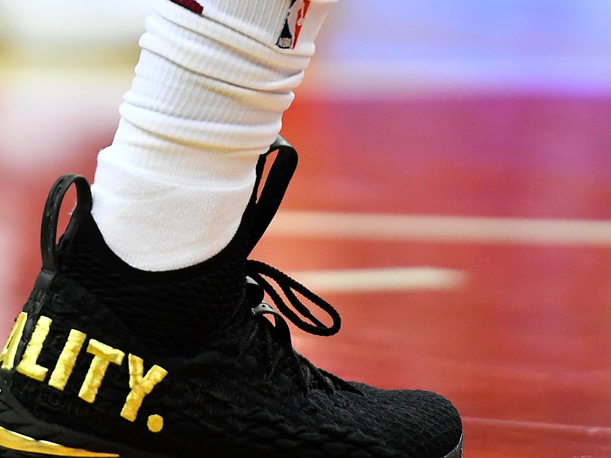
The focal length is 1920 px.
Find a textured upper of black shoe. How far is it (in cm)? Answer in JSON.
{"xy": [205, 370], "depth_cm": 125.4}
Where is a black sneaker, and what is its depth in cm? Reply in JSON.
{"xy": [191, 399], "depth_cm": 124.8}
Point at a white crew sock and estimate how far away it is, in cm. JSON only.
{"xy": [215, 73], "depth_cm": 122.0}
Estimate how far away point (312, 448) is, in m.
1.27
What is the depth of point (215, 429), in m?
1.25
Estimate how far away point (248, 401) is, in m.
1.26
